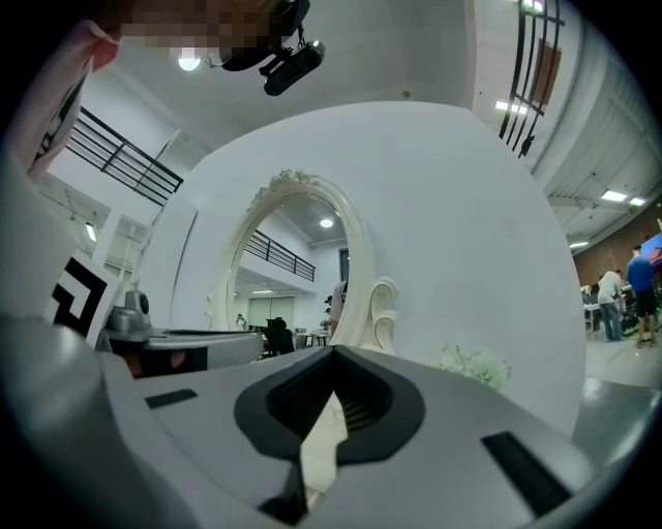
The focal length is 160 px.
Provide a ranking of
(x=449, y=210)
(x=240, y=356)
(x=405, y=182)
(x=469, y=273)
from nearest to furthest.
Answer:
(x=240, y=356)
(x=469, y=273)
(x=449, y=210)
(x=405, y=182)

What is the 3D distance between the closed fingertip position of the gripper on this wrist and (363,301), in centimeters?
19.1

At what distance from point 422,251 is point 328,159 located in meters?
0.462

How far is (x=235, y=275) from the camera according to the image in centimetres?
52.0

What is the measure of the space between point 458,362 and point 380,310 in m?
0.169

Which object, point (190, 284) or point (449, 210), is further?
point (190, 284)

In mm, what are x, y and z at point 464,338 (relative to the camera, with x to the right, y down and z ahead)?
(245, 135, 228)

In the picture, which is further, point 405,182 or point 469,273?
point 405,182

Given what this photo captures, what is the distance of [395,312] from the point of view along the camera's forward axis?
27.9 cm

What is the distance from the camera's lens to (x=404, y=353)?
0.826ft

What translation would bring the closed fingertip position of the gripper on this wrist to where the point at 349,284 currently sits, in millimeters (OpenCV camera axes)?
(37, -16, 215)

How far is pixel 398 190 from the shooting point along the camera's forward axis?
0.374 meters

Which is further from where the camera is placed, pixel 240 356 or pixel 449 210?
pixel 449 210

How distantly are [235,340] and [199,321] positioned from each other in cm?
61.1

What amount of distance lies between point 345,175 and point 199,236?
34.57 inches

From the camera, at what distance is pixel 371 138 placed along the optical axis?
48.7 centimetres

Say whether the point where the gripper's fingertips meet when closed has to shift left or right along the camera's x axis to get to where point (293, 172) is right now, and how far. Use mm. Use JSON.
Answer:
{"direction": "left", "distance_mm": 136}

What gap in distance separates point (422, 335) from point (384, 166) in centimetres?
46.4

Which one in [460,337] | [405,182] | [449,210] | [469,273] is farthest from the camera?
[405,182]

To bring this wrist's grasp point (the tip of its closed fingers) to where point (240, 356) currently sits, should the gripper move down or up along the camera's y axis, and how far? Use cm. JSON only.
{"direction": "down", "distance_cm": 2.3}

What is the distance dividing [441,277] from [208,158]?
2.544m

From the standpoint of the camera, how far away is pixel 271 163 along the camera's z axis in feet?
2.125

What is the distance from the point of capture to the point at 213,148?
1.818m

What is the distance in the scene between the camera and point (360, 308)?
0.937 ft

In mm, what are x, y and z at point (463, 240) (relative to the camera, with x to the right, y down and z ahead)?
(288, -59, 287)

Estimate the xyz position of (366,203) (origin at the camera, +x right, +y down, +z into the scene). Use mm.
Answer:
(84, -167, 387)

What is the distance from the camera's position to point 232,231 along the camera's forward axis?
536 millimetres
